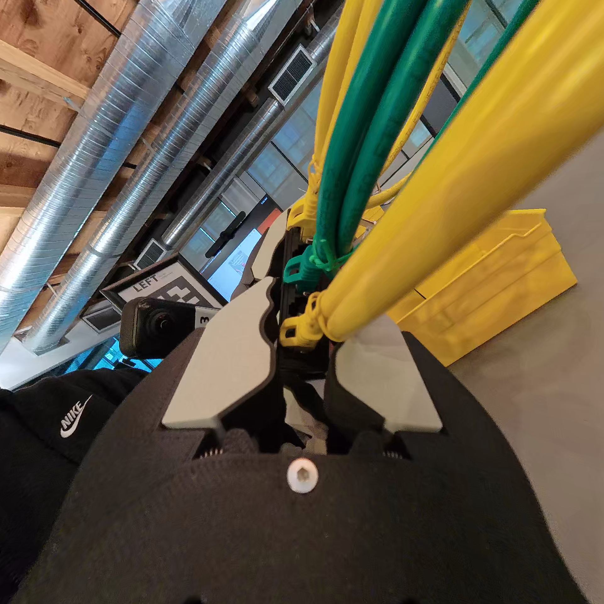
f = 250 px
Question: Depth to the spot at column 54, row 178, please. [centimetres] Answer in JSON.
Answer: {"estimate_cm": 237.1}

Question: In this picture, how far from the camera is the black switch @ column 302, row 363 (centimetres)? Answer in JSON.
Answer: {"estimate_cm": 11.4}

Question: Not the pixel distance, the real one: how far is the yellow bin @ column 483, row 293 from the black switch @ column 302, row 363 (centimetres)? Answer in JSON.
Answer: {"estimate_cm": 29.0}

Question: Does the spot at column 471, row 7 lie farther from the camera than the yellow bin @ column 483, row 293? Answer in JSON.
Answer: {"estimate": true}

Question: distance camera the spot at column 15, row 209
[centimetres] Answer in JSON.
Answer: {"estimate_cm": 256.6}

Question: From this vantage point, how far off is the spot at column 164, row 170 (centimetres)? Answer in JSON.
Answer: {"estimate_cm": 300.7}

